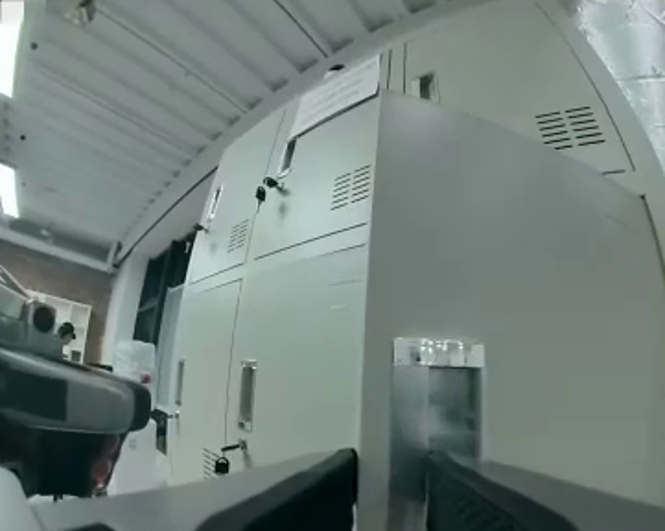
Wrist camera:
Ranking the metal handle located at (435, 436) and the spot at (146, 412) by depth, the farther comes out as the spot at (146, 412).
distance from the metal handle located at (435, 436) to the spot at (498, 247) is roughly 9.4 centimetres
Between the spot at (170, 299) and the spot at (163, 144), the greater distance from the camera belongs to the spot at (170, 299).
Along the camera's viewing axis, the spot at (498, 247) is 12.2 centimetres out.
When the spot at (443, 222) and the spot at (577, 96) are compared by distance to the camera, the closer is the spot at (443, 222).
The distance of the spot at (170, 299) from the spot at (500, 336) is about 357.9 centimetres.
The range from the camera to the spot at (500, 336) is 10.8 centimetres.
